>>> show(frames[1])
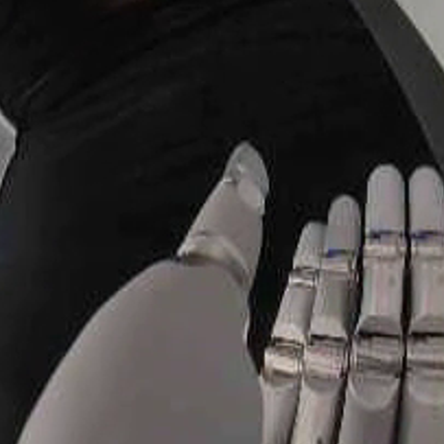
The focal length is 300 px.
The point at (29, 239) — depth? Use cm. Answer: 108
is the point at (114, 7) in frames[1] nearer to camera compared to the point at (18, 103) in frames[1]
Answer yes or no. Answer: Yes
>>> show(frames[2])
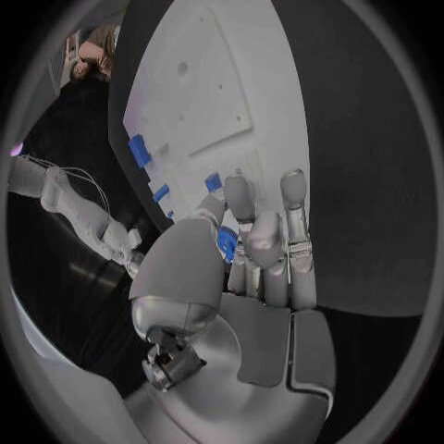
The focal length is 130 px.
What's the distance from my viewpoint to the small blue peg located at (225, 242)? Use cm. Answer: 23
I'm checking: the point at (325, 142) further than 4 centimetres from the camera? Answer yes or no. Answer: Yes
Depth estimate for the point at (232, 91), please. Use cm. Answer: 9
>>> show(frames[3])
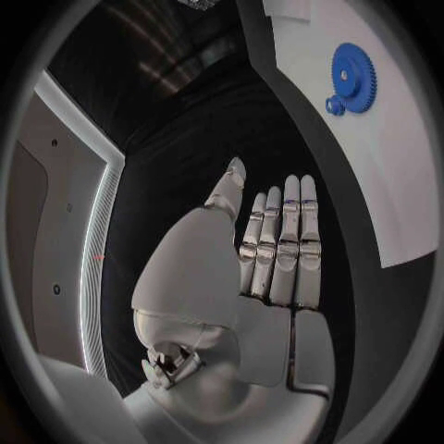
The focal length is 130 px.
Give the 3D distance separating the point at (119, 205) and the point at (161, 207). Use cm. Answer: 71
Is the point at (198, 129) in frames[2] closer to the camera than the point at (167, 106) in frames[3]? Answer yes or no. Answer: Yes
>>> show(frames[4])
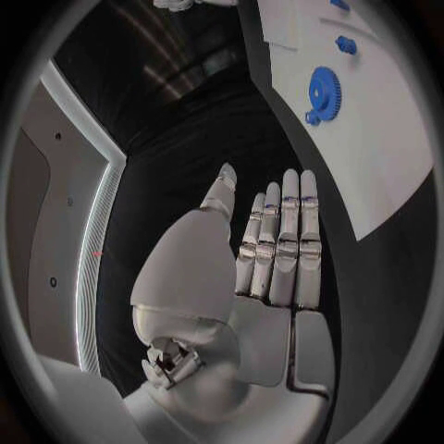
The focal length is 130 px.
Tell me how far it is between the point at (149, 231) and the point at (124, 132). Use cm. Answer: 125
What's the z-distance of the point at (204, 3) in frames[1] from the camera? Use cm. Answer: 122
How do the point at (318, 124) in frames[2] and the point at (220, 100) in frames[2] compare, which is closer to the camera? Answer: point at (318, 124) in frames[2]
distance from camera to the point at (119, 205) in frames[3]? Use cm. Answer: 107
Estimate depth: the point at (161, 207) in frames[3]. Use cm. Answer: 84
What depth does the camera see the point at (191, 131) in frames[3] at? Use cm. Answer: 95
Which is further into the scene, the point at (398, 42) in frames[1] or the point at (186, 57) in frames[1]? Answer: point at (186, 57) in frames[1]
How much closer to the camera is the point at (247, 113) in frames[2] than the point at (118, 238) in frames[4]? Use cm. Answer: 84
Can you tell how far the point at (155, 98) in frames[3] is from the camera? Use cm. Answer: 95
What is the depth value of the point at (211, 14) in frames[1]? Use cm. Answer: 121
